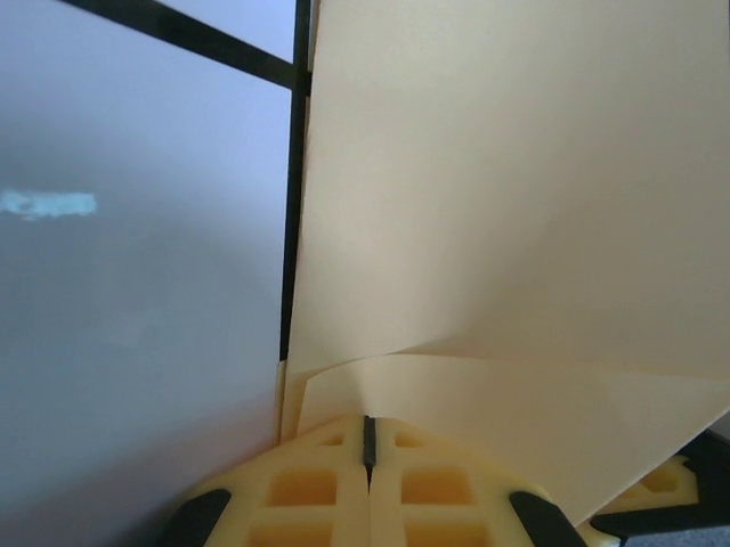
Depth of the point at 446,287 from the viewer, in cm? Number only.
9.5
Need depth of the point at 341,48 from the camera. (Unit: cm) Number only.
7.6
Give me the direct distance from the point at 504,445 to the point at 340,413. (Unit: cm) Number only.
4.2
What is the distance between the point at 446,287 and the point at 408,145, measured point to point, in cm? Number only.
3.0
